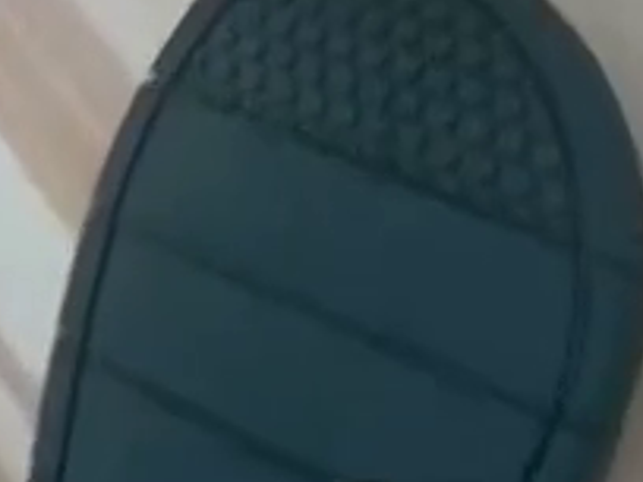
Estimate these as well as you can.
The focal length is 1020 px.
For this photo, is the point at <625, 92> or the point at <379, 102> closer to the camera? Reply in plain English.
Between the point at <625, 92> and the point at <379, 102>, the lens is nearest to the point at <379, 102>.
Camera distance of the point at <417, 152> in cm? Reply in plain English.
The point at <417, 152> sits 15.3 centimetres from the camera.
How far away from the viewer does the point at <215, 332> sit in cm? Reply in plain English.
The distance between the camera and the point at <215, 332> comes out to 15.8 centimetres.
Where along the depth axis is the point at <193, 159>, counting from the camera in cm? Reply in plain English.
The photo places the point at <193, 159> at a depth of 16.6 centimetres.
